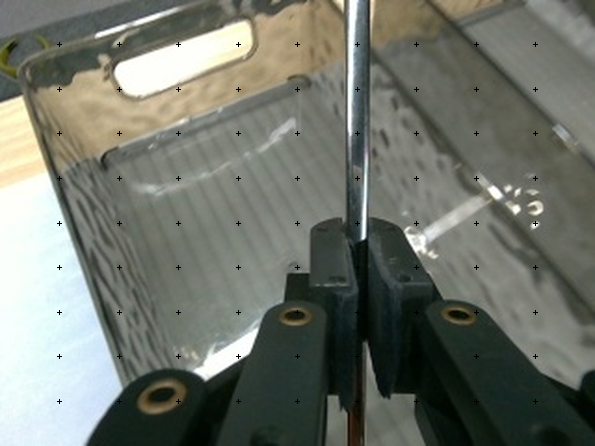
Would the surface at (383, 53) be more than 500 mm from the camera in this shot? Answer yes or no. no
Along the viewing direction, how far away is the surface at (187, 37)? 225 mm
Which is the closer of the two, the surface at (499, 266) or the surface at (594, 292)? the surface at (594, 292)
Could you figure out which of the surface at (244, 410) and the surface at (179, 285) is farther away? the surface at (179, 285)
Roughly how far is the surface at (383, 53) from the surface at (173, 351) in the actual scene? 228 mm
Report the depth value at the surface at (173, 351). 204 mm
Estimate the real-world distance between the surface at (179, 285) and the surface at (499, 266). 177 mm
